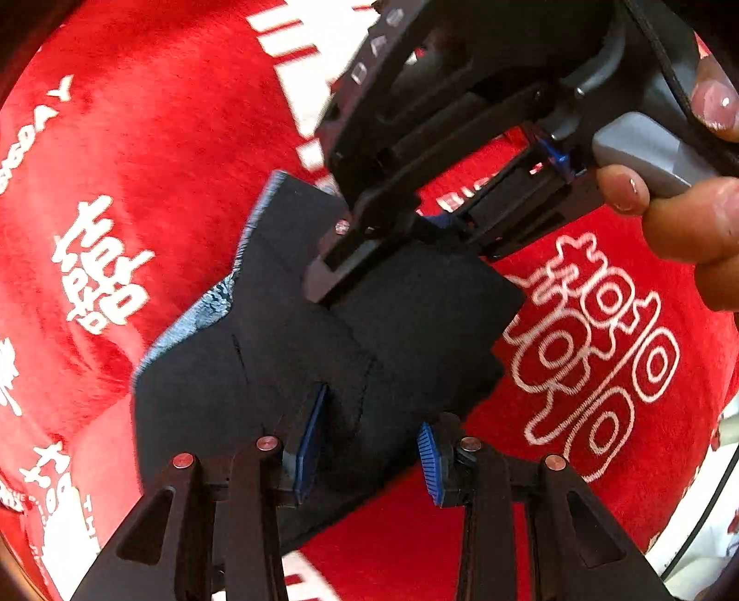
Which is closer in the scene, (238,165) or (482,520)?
(482,520)

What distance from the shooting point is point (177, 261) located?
0.242 meters

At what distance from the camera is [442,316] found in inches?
4.26

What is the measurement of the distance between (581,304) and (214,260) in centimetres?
35.2

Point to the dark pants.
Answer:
(276, 351)

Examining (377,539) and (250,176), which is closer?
(377,539)

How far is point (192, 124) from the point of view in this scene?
19.3 centimetres

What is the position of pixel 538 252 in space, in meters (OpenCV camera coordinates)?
(0.163, -0.048, 0.239)

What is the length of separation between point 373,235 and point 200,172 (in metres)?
0.222

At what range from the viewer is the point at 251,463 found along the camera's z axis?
0.215 ft

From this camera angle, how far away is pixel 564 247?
0.772 feet

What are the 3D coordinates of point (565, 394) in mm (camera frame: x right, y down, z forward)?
(151, 70, 174)

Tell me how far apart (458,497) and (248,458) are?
0.199 feet

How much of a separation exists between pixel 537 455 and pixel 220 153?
0.370 metres

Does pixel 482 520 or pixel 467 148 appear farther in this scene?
pixel 467 148

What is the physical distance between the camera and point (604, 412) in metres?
0.155

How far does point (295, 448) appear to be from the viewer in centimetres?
7.6

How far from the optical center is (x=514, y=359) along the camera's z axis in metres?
0.199
